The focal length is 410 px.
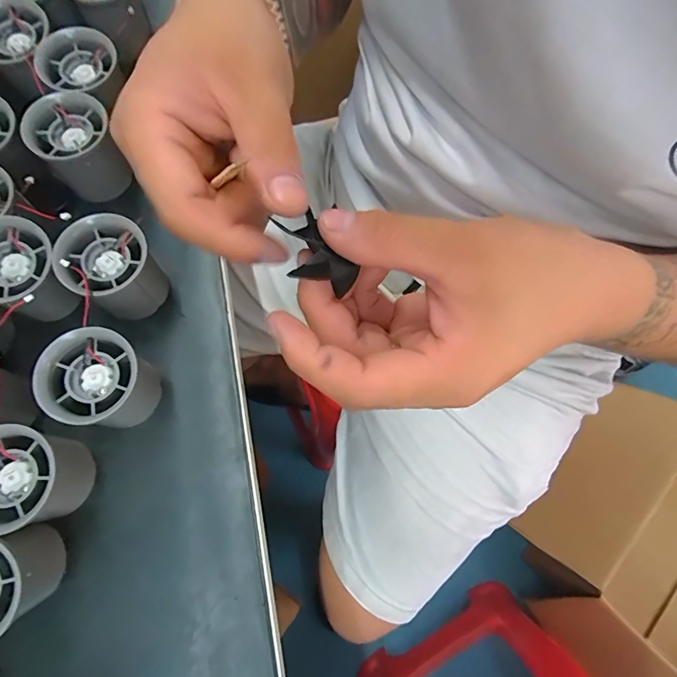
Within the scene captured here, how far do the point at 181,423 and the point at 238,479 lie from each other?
0.06 meters

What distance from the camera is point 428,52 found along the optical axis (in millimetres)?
254

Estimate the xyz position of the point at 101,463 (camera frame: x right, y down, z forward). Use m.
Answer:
(-0.158, 0.084, 0.267)

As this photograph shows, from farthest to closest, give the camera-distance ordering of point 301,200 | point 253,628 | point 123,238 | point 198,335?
point 198,335 → point 123,238 → point 253,628 → point 301,200

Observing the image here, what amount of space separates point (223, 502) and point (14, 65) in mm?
351

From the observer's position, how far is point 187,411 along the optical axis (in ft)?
0.93

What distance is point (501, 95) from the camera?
0.23 meters

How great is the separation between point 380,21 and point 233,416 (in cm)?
27.0

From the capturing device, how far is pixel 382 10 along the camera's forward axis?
10.19 inches

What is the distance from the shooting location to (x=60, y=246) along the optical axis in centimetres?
25.7

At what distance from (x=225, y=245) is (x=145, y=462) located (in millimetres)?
184

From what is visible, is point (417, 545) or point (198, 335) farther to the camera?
point (417, 545)

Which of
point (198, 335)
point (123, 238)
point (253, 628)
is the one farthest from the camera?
point (198, 335)

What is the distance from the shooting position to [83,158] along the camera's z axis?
283mm

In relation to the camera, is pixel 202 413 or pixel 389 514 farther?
pixel 389 514

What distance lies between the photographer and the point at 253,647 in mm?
237

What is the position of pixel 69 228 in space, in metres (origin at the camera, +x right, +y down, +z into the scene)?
(-0.171, -0.069, 0.259)

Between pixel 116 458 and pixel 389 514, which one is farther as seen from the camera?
pixel 389 514

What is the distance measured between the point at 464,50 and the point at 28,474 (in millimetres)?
337

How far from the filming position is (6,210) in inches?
10.34

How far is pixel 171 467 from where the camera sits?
26.9 cm

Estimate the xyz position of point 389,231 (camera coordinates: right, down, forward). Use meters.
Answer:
(0.019, -0.040, 0.159)

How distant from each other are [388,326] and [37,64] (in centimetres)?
32.1
